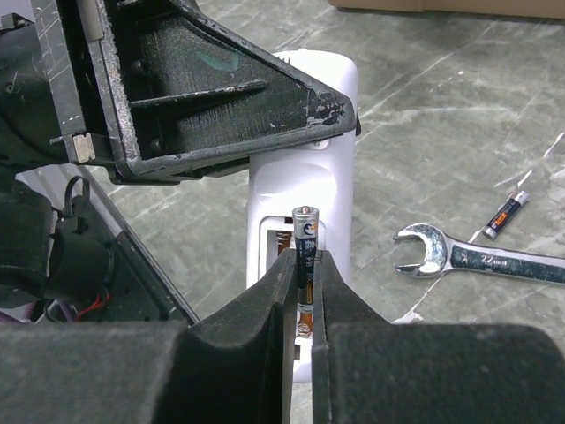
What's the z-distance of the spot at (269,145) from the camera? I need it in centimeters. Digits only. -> 14.4
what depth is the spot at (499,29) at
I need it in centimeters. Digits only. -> 32.6
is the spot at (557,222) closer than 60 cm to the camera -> yes
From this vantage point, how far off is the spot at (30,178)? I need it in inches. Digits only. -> 20.0
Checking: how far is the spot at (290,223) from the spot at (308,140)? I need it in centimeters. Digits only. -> 3.6
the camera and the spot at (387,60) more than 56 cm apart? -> no
